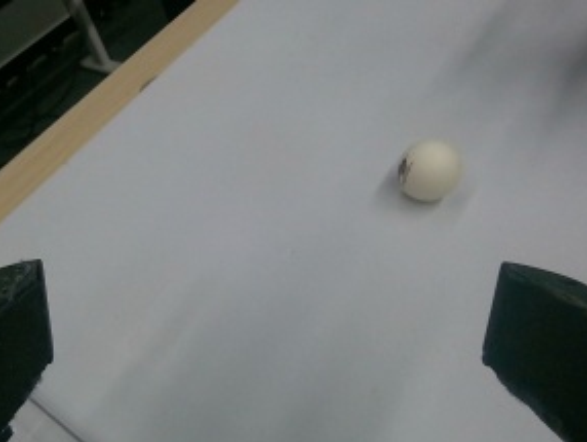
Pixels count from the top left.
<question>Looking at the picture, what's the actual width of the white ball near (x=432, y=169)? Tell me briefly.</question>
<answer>Around 38 mm across.</answer>
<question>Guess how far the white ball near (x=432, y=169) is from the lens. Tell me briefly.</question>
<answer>Roughly 283 mm.</answer>
